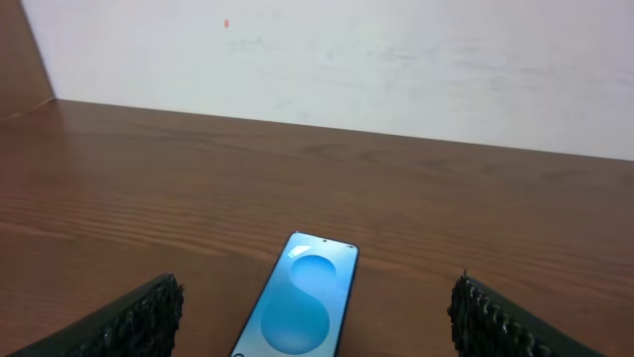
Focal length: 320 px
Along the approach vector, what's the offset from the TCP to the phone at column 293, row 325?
109 millimetres

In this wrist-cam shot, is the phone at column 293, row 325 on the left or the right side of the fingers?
Left

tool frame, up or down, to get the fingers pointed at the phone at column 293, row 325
Down

